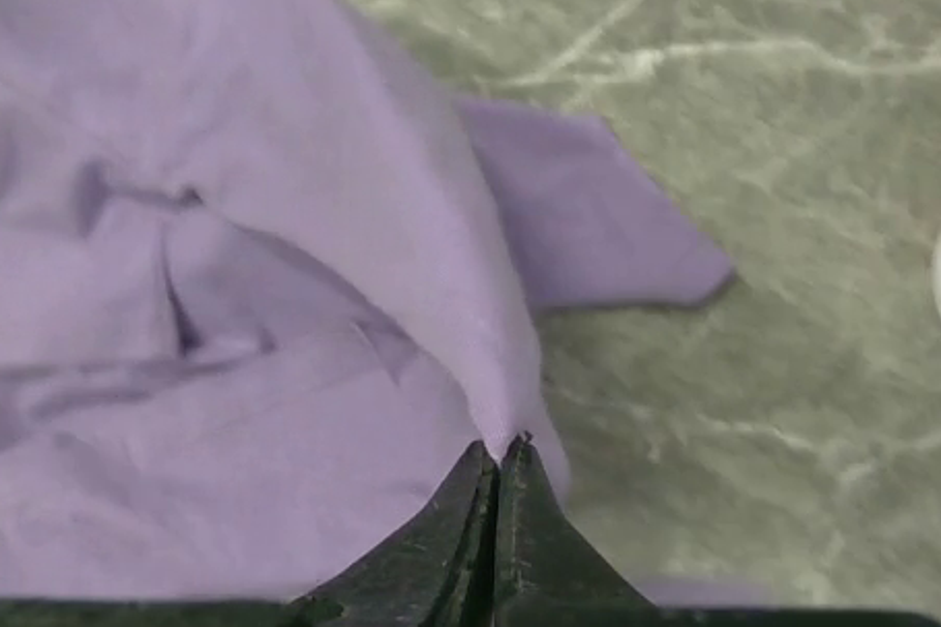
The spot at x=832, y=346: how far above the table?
Its height is 0.0 centimetres.
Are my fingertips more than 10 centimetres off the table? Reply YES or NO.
YES
